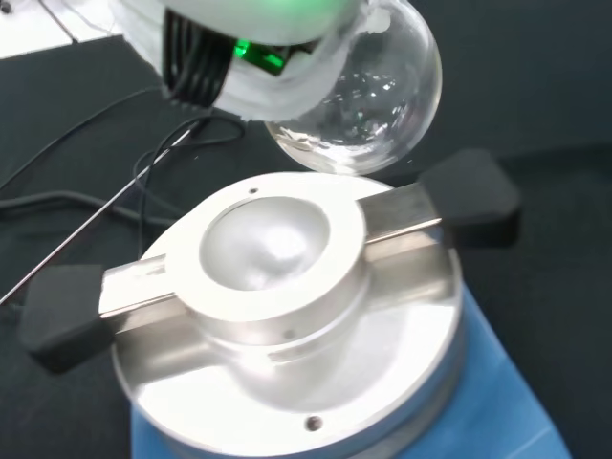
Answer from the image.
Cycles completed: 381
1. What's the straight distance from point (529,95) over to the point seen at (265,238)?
31.0 centimetres
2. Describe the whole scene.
A shiny, round metal device with a shallow dip in its top and a black-ended arm on each side rests on something blue. Above it are a clear, rounded glass object and a white part with a green glow. The surroundings are mostly dark, with black cables and a thin rod on the left.
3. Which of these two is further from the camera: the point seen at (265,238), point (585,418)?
Point (585,418)
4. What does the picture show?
A round silver metal device with two black-tipped arms sits on a blue base, with a clear glass bulb just behind it.
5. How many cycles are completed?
381 cycles
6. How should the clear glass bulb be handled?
Gently, without squeezing hard.
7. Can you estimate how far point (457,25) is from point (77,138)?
36.5 centimetres
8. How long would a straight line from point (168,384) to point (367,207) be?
10.0 centimetres
